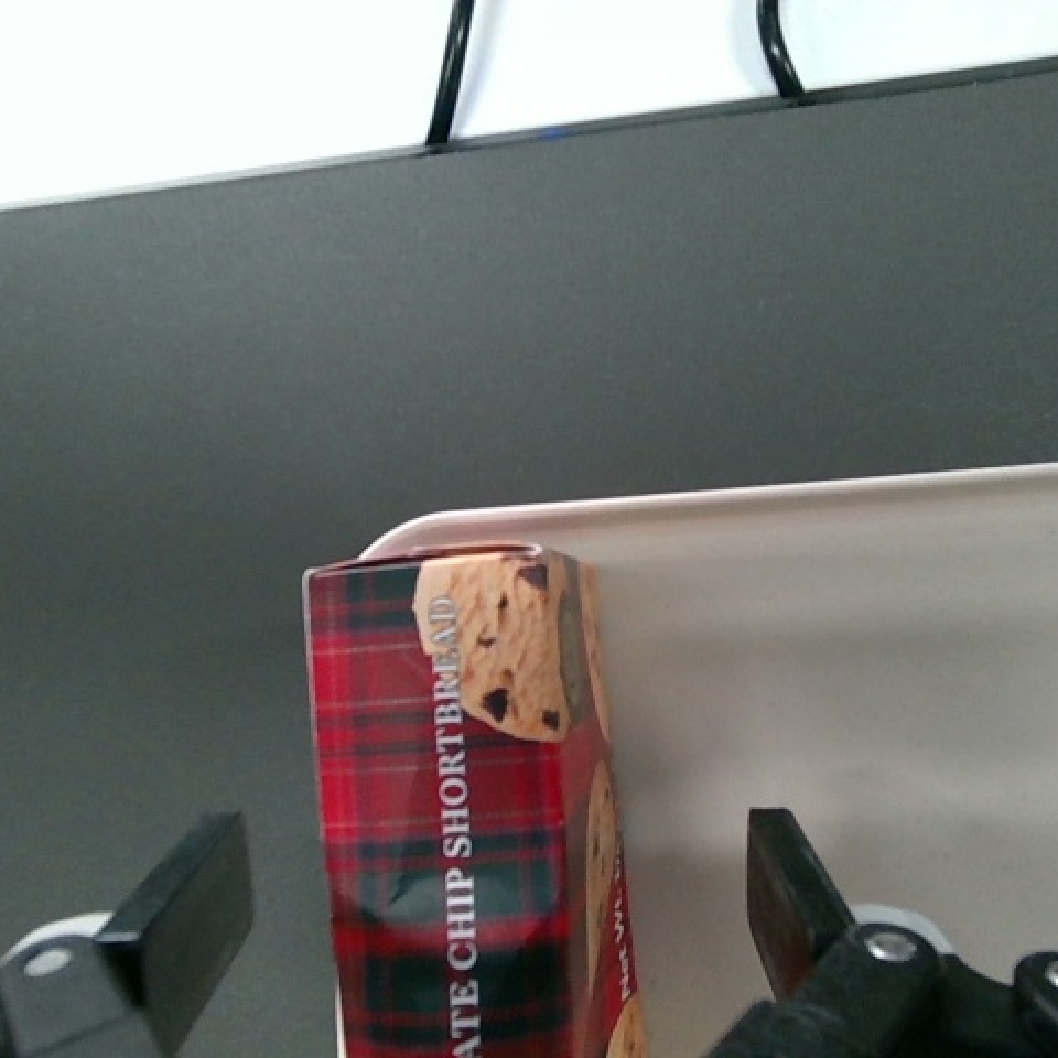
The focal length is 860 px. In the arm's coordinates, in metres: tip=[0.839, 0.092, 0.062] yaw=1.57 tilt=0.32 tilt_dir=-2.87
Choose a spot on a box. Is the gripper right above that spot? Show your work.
Box: at (463, 728)
Where the gripper would land: (491, 814)
Error right in the image ≈ -0.001 m
Error up in the image ≈ 0.018 m
Image right, in the arm's axes = (cos(yaw), sin(yaw)) = (cos(1.57), sin(1.57)) = (0.001, 1.000)
Image up, in the arm's axes = (-sin(yaw), cos(yaw)) = (-1.000, 0.001)
Move = error right × image right + error up × image up = -0.001 × (0.001, 1.000) + 0.018 × (-1.000, 0.001) = (-0.018, -0.001) m
Target = tip + move = (0.839, 0.092) + (-0.018, -0.001) = (0.821, 0.091) m
Distance to move = √((-0.018)² + (-0.001)²) = 0.018 m
Lined up (within 0.02 m)? 0.018 < 0.02, so yes
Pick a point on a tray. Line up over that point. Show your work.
Tray: at (981, 671)
Where the gripper would land: (491, 814)
Error right in the image ≈ 0.112 m
Error up in the image ≈ 0.025 m
Image right, in the arm's axes = (cos(yaw), sin(yaw)) = (cos(1.57), sin(1.57)) = (0.001, 1.000)
Image up, in the arm's axes = (-sin(yaw), cos(yaw)) = (-1.000, 0.001)
Move = error right × image right + error up × image up = 0.112 × (0.001, 1.000) + 0.025 × (-1.000, 0.001) = (-0.025, 0.112) m
Target = tip + move = (0.839, 0.092) + (-0.025, 0.112) = (0.814, 0.204) m
Distance to move = √((-0.025)² + 0.112²) = 0.115 m
Lined up to begin with (within 0.02 m)? 0.115 ≥ 0.02, so no
